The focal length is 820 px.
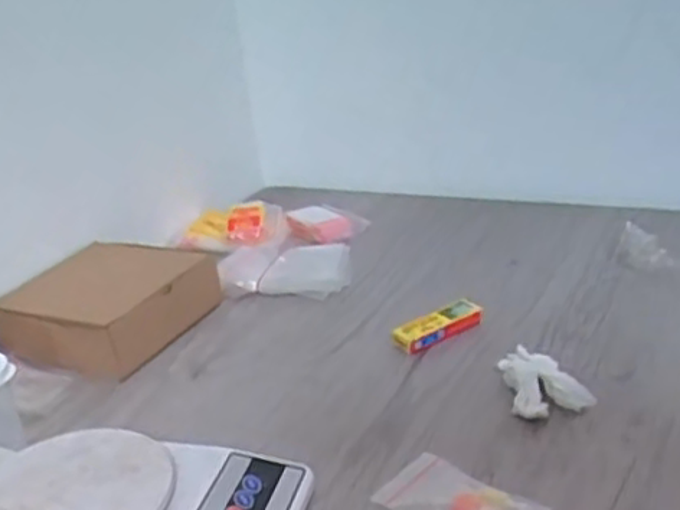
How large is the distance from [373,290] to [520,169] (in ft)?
1.05

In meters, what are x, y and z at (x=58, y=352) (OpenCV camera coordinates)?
(-0.253, 0.087, 0.728)

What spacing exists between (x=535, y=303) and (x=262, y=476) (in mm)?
323

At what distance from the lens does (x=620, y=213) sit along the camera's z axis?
936 mm

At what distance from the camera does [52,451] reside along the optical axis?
56.6 centimetres

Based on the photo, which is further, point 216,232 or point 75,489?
point 216,232

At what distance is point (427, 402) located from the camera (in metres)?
0.65

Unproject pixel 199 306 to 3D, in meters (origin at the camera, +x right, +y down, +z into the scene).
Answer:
(-0.137, 0.050, 0.798)

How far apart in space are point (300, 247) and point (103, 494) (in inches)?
16.92

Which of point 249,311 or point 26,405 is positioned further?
point 249,311

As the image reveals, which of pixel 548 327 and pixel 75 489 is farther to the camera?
pixel 548 327

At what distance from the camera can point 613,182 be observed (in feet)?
3.66

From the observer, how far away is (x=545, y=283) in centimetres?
78.6

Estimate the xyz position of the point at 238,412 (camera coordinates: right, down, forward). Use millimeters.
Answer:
(-80, 124, 646)

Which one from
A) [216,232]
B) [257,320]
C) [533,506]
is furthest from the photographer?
[216,232]

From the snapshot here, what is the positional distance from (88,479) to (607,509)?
327 mm

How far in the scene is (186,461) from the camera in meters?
0.55

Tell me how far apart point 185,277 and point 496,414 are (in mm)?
325

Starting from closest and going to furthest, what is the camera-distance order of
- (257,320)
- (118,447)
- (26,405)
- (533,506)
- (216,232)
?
1. (533,506)
2. (118,447)
3. (26,405)
4. (257,320)
5. (216,232)

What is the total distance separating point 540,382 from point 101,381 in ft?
1.20

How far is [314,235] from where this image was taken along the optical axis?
948 millimetres

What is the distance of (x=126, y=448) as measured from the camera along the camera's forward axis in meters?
0.56

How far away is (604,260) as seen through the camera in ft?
2.66
